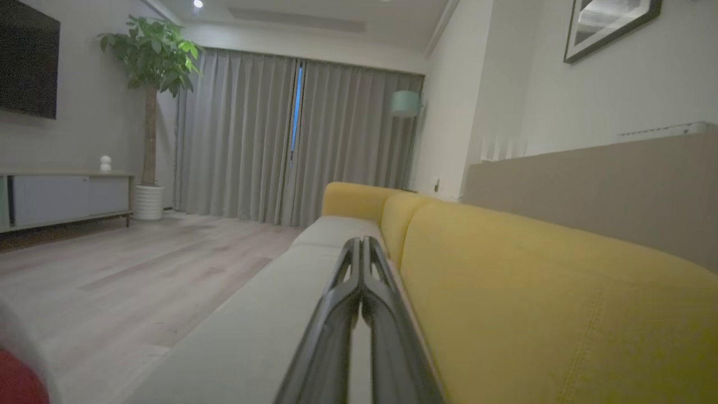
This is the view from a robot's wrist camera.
| the surface at (434, 275) to the surface at (555, 293) straight line | 47 cm |
| the surface at (519, 192) camera range | 101 cm |
| estimated depth of the surface at (555, 293) | 36 cm |
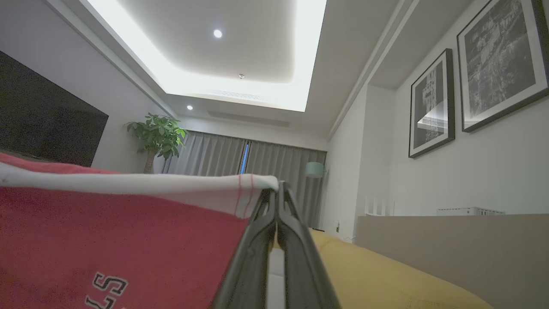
| the surface at (231, 75) to the surface at (52, 153) straight line | 206 cm |
| the surface at (52, 153) camera range | 196 cm |
| estimated depth of the surface at (119, 151) | 285 cm |
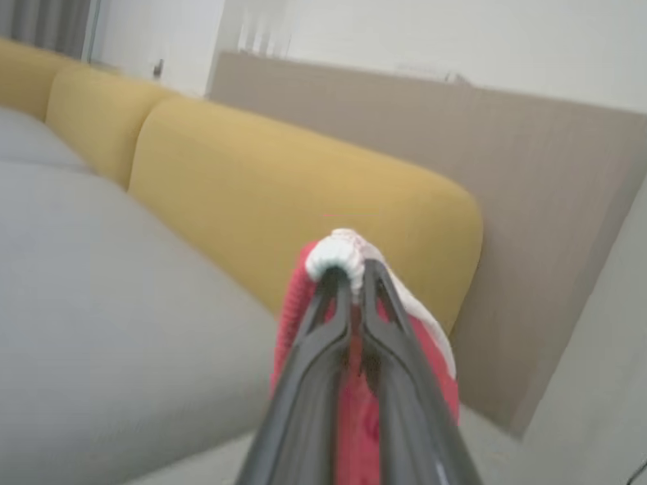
| the surface at (430, 36) to the surface at (95, 178) straight line | 114 cm |
| the surface at (617, 469) camera range | 86 cm |
| estimated depth of the surface at (268, 2) | 169 cm |
